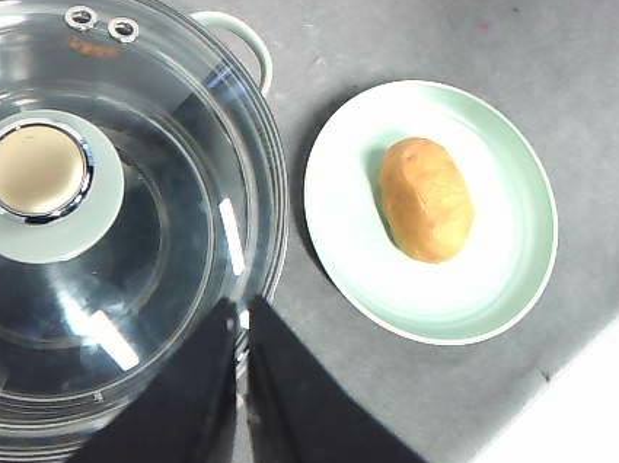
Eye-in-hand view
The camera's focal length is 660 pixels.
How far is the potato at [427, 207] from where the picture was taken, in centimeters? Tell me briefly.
I'd say 47.1 centimetres.
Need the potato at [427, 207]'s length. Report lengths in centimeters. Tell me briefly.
It's about 9.1 centimetres long.
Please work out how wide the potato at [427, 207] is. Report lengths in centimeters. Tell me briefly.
roughly 6.3 centimetres
